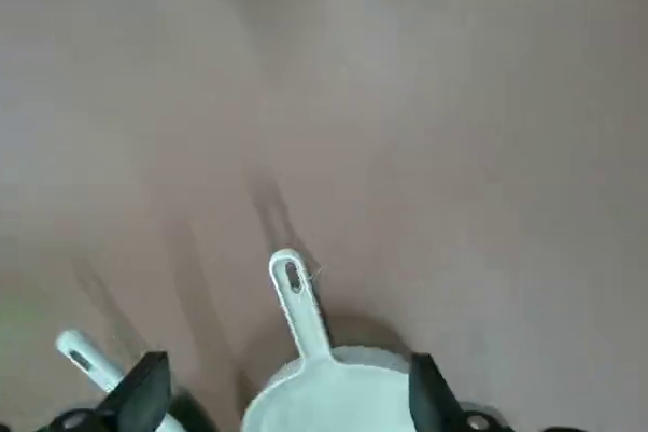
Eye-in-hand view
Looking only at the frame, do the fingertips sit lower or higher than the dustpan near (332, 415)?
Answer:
In the frame, the fingertips appear higher than the dustpan near (332, 415).
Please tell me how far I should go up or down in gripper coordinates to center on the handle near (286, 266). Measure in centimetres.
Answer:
It's 2.8 cm down.
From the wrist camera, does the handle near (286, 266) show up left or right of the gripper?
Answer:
I'm going with left.
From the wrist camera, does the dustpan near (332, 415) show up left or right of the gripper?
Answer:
I'm going with right.
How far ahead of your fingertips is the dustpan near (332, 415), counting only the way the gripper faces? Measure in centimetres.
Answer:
About 28.1 cm.
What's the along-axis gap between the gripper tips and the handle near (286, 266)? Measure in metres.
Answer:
0.275 m.
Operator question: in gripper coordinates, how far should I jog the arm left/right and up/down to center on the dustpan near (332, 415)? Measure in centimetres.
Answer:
It's 2.3 cm right and 19.7 cm down.
